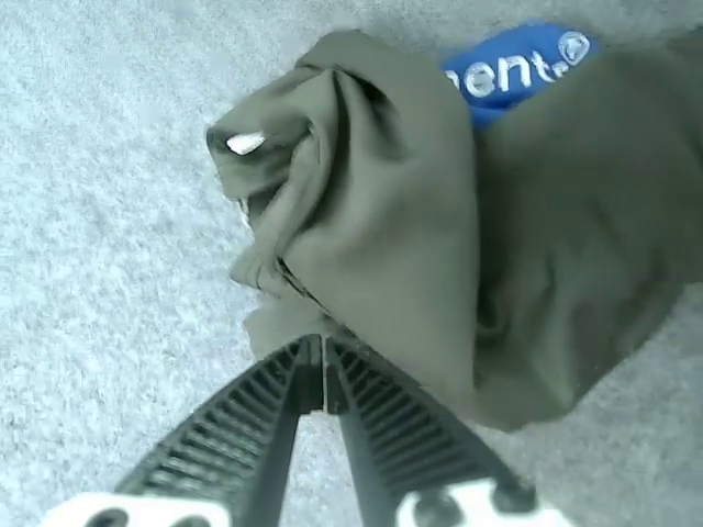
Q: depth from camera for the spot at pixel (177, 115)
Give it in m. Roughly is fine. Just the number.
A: 0.29
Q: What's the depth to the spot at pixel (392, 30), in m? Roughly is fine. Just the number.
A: 0.26
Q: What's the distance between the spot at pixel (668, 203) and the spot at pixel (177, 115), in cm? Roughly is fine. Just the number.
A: 25
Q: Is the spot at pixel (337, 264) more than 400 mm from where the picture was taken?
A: no
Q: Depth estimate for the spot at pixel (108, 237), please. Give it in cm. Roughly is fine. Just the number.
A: 31
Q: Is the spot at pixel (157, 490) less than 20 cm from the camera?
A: yes
